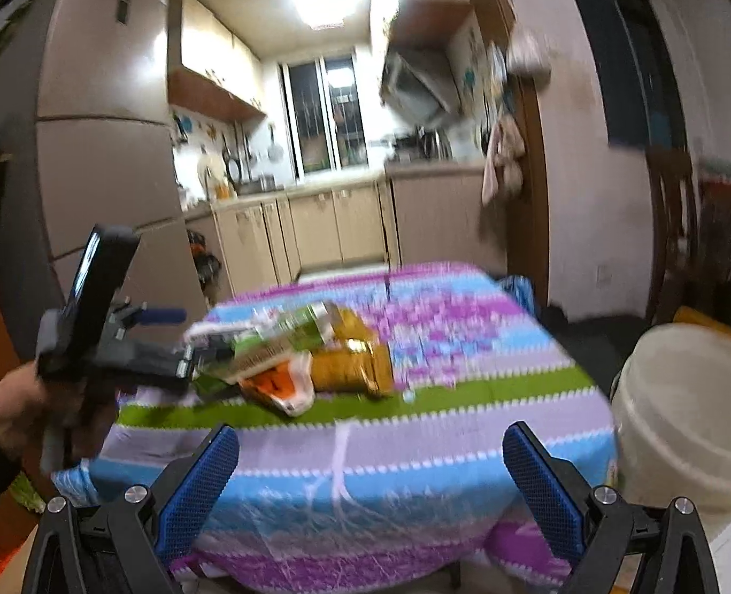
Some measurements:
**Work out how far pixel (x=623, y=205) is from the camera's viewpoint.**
105.2 cm

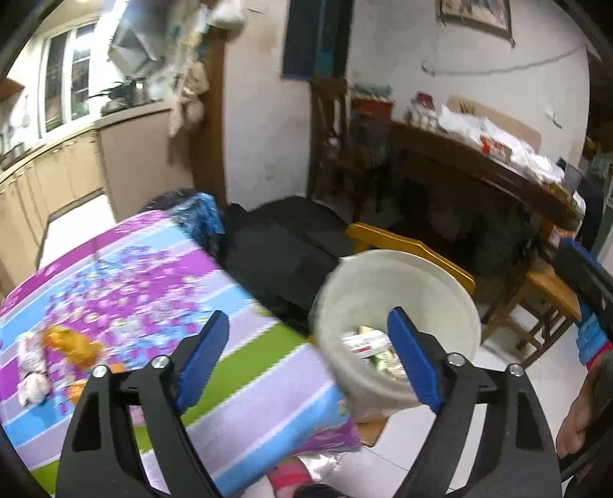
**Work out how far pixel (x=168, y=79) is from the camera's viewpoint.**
106.3 cm

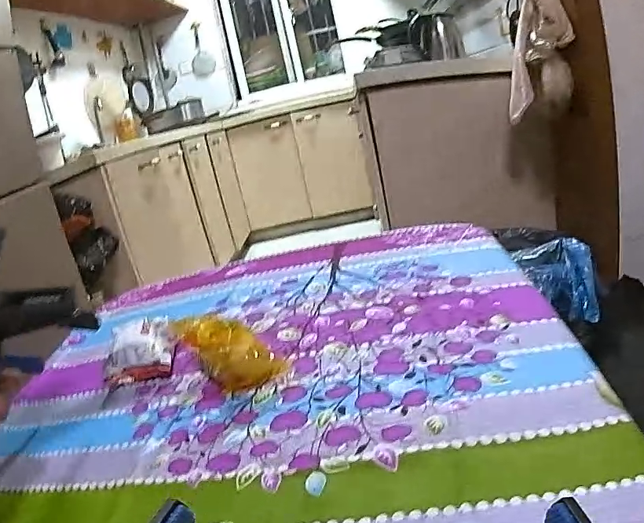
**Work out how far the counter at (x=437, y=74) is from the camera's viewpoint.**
122.1 cm

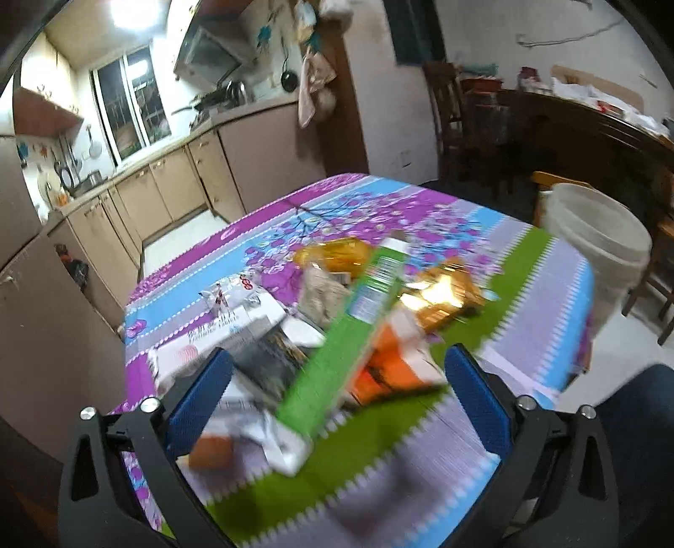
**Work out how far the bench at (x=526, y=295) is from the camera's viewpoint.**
22.4 cm

